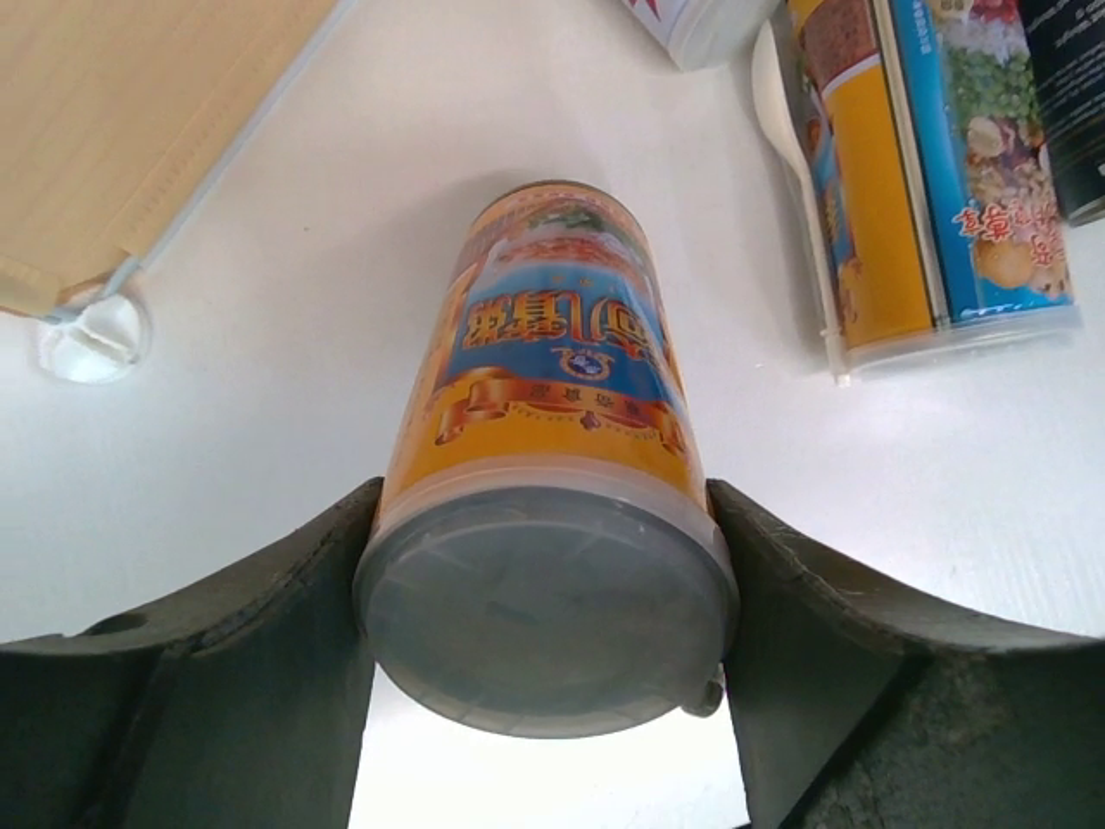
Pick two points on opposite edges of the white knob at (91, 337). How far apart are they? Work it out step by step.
Actual span ≈ 2.6 cm
Edge pixels: (81, 309), (109, 382)
Span in pixels = √((109 − 81)² + (382 − 309)²) = 78 px
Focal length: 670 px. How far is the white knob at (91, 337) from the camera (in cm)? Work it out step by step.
Distance = focal length × actual span ÷ span in pixels = 670 × 2.6 ÷ 78 = 22.3 cm
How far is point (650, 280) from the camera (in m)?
0.183
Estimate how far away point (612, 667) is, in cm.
10.8
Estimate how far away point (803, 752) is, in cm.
9.1
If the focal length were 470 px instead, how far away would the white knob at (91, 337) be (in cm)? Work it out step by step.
Distance = focal length × actual span ÷ span in pixels = 470 × 2.6 ÷ 78 = 15.7 cm
